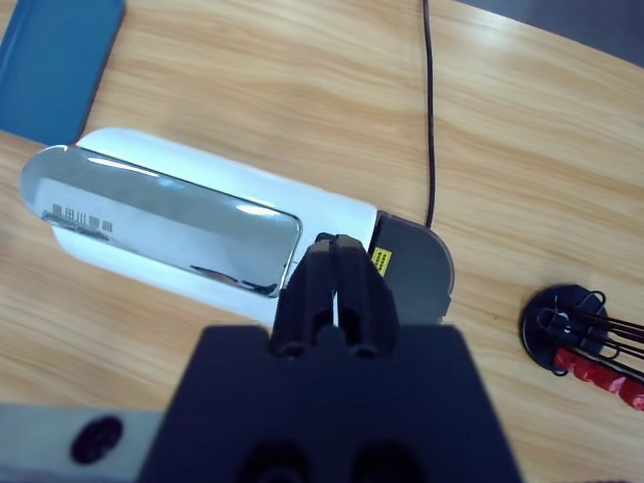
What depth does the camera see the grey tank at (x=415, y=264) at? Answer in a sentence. The picture puts the grey tank at (x=415, y=264) at a depth of 21.9 centimeters.
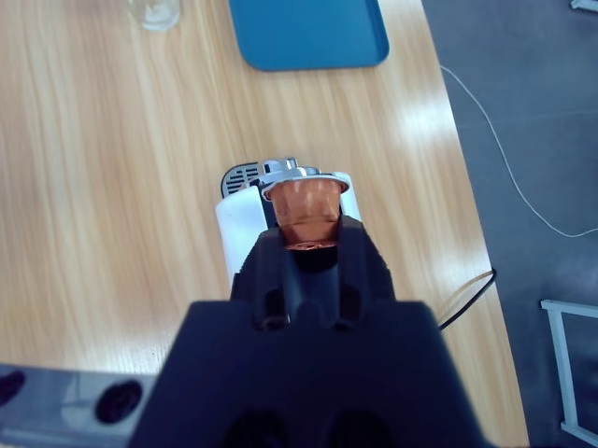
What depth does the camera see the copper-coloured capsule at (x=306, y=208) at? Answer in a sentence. The picture puts the copper-coloured capsule at (x=306, y=208) at a depth of 11.0 centimeters.
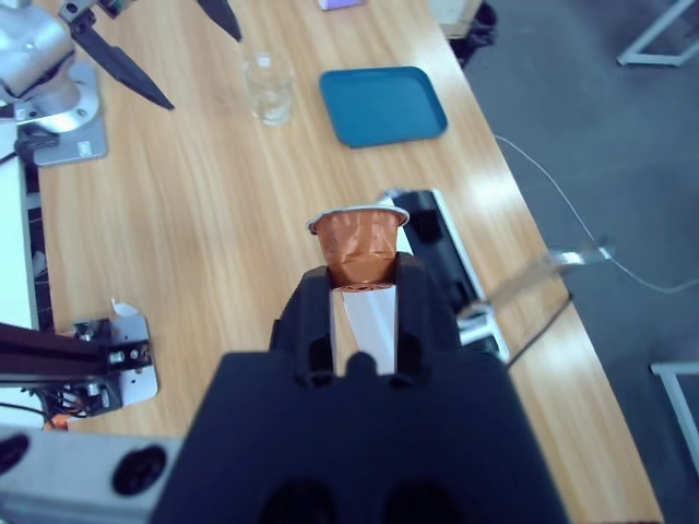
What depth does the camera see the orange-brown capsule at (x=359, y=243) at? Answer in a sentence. The picture puts the orange-brown capsule at (x=359, y=243) at a depth of 11.3 centimeters.
